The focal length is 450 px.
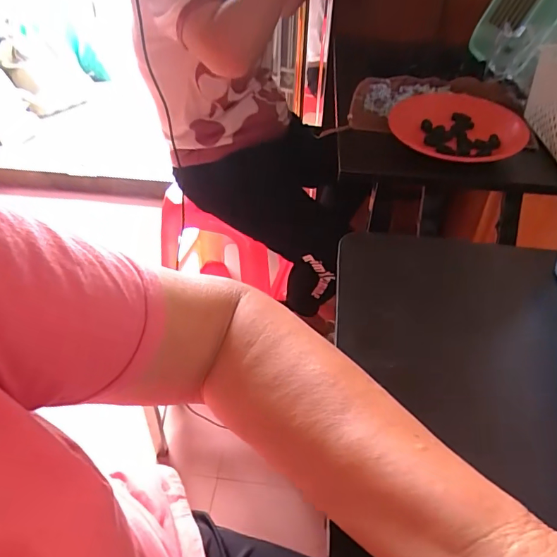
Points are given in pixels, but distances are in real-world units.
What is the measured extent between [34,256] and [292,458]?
172mm

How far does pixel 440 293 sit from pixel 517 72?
0.602m

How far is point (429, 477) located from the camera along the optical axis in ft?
0.666

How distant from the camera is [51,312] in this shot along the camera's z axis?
198mm

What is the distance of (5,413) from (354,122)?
72.7 cm

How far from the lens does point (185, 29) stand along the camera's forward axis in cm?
77.1

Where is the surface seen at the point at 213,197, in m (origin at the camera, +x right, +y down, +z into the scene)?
(-0.167, -0.208, 1.141)

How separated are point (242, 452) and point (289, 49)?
138.5 centimetres

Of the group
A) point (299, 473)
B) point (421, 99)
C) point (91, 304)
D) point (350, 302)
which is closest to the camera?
point (91, 304)

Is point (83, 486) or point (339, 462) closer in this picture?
point (83, 486)

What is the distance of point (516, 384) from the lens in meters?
0.578

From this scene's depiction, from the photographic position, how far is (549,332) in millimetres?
526

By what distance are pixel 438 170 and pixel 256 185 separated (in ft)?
1.725

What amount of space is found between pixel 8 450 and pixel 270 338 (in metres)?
0.149

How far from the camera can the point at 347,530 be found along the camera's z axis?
0.232 meters

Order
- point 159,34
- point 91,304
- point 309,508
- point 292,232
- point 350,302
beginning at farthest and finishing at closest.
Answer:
point 292,232
point 309,508
point 159,34
point 350,302
point 91,304

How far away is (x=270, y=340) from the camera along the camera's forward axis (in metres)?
0.278

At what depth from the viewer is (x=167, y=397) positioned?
29.4 cm

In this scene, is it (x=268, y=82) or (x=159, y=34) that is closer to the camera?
(x=159, y=34)

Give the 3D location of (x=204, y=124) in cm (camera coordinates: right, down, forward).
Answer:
(-16.0, -33.2, 96.1)

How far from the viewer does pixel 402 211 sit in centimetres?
77.5

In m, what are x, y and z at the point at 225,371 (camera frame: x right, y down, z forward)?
(-0.034, 0.060, 0.285)
